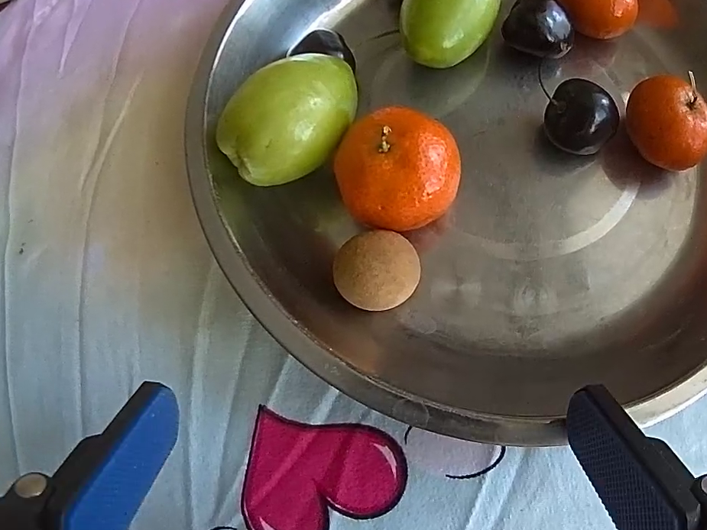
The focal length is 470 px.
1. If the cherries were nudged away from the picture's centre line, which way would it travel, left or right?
right
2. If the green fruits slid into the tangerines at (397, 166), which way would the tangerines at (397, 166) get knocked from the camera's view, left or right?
right
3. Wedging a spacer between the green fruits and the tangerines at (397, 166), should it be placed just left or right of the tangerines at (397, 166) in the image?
left
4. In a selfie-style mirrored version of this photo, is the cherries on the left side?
yes
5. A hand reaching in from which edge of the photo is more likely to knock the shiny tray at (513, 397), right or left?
right
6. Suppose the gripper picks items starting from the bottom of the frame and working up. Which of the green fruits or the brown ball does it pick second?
the green fruits
